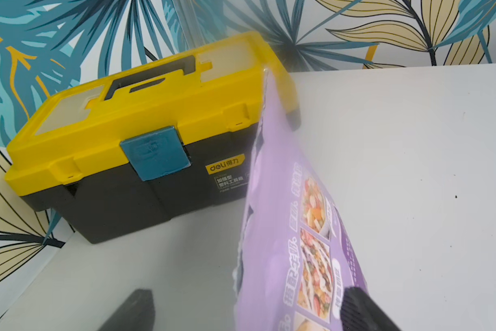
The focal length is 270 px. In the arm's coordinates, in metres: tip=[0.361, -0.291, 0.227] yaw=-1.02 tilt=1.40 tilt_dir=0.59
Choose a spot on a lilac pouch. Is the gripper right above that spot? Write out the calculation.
Lilac pouch: pixel (307, 249)
Where the gripper would land: (258, 321)
Error right in the image ≈ 0.025 m
Error up in the image ≈ 0.045 m
Image right, in the arm's axes = (cos(yaw), sin(yaw)) = (cos(-1.02), sin(-1.02)) = (0.523, -0.852)
Image up, in the arm's axes = (-sin(yaw), cos(yaw)) = (0.852, 0.523)
Move = error right × image right + error up × image up = 0.025 × (0.523, -0.852) + 0.045 × (0.852, 0.523) = (0.051, 0.002) m
New position = tip + move = (0.361, -0.291) + (0.051, 0.002) = (0.412, -0.289) m
Length of the move = √(0.051² + 0.002²) = 0.051 m
Lined up (within 0.02 m)? 0.051 ≥ 0.02, so no
